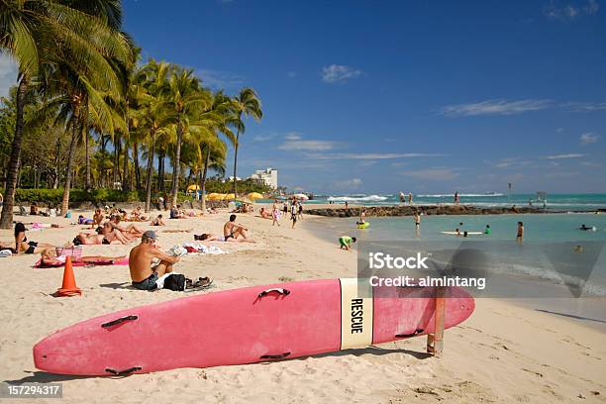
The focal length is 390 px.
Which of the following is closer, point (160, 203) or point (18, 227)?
point (18, 227)

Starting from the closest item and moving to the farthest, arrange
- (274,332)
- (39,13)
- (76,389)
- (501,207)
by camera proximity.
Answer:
(76,389), (274,332), (39,13), (501,207)

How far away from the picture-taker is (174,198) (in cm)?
2450

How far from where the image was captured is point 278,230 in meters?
20.5

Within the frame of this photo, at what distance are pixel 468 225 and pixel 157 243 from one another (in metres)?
24.2

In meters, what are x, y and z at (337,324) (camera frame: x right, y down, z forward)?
(0.35, 1.24, 3.98)

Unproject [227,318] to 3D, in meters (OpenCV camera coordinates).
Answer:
(-0.72, 1.11, 3.74)

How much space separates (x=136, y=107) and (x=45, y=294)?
2220cm

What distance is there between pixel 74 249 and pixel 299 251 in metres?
6.24

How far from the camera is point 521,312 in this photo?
22.5ft

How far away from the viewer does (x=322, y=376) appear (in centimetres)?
365

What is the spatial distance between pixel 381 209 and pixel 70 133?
30.1m

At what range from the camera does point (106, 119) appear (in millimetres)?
15766

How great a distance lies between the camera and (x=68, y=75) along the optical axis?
1452 centimetres

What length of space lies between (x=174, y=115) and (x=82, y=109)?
6011 millimetres

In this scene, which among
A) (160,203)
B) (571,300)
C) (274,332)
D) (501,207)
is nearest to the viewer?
(274,332)

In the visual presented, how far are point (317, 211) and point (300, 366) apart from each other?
3702 centimetres

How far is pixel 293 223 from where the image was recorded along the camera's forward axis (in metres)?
24.0

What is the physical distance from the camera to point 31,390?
315 cm

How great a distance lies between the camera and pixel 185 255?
9.59 meters

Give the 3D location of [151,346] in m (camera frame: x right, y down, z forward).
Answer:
(-1.35, 1.28, 3.49)

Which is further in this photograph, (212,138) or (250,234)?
(212,138)

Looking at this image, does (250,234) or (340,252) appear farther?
(250,234)
